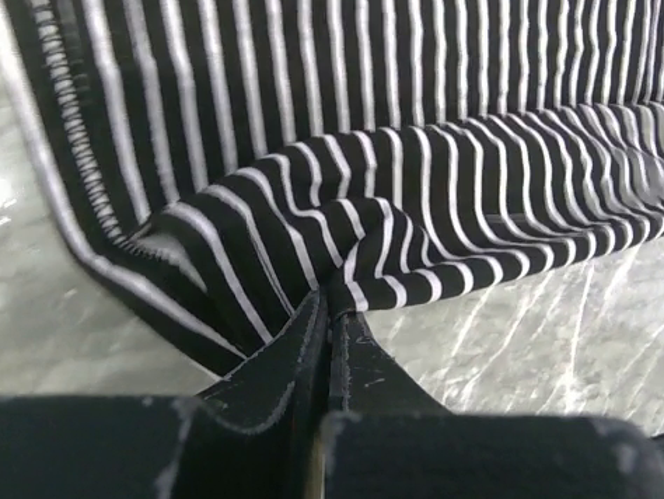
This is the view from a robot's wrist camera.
pixel (338,83) camera range	17.6 centimeters
real distance pixel (457,332) to pixel (171,408)	21.3 centimeters
farthest of pixel (7,213) and pixel (457,332)	pixel (457,332)
pixel (538,267) camera distance	21.3 centimeters
depth to pixel (447,73)	19.3 centimeters
